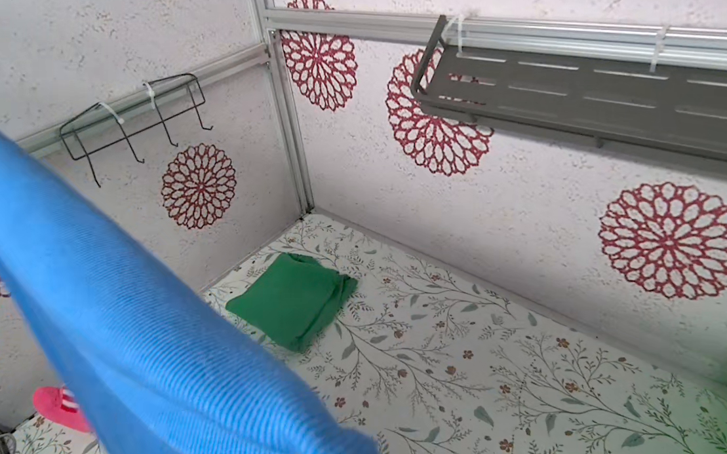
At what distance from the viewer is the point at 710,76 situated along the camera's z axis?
457 mm

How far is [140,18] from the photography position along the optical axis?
0.709 meters

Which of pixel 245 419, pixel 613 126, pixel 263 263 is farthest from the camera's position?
pixel 263 263

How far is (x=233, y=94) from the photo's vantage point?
0.881m

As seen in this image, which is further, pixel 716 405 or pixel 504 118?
pixel 716 405

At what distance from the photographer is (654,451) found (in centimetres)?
56.0

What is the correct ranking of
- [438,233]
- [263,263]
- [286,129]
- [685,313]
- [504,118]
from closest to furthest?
[504,118] → [685,313] → [438,233] → [263,263] → [286,129]

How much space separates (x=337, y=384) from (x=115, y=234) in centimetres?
59.5

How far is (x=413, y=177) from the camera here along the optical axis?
844 mm

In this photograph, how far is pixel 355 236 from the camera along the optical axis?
0.971 metres

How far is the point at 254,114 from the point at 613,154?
0.672 m

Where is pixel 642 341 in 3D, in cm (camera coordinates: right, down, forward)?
(42.0, 16.2, 68.5)

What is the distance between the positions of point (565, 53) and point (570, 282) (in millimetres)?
356

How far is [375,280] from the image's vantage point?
33.68 inches

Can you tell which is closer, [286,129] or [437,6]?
[437,6]

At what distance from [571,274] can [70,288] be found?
2.409ft

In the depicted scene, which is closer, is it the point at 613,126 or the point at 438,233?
the point at 613,126

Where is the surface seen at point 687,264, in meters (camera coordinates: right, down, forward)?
(0.428, 0.046, 0.603)

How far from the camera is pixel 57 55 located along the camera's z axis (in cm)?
63.9

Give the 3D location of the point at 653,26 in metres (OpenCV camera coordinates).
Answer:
(0.306, -0.199, 0.483)

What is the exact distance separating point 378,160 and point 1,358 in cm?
73.6

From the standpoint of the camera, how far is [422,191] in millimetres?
851

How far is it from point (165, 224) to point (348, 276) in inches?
14.83
